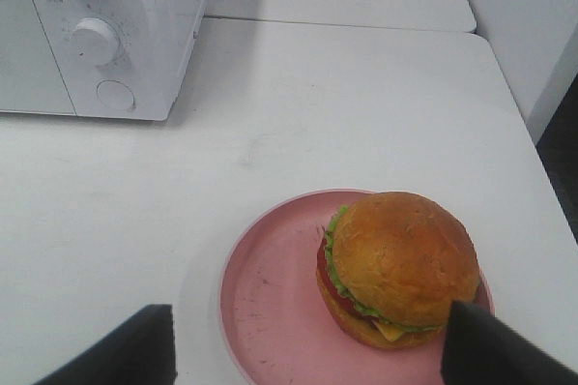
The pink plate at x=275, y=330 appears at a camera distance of 37.8 centimetres.
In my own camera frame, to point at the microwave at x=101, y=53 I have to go up.
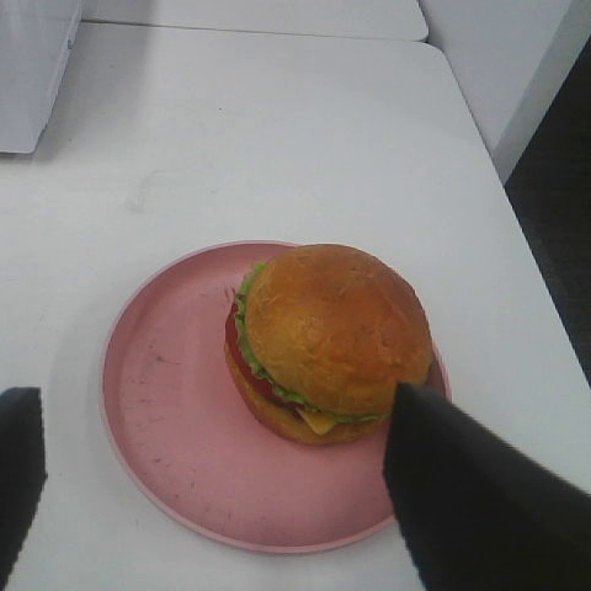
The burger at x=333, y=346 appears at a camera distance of 30.8 centimetres.
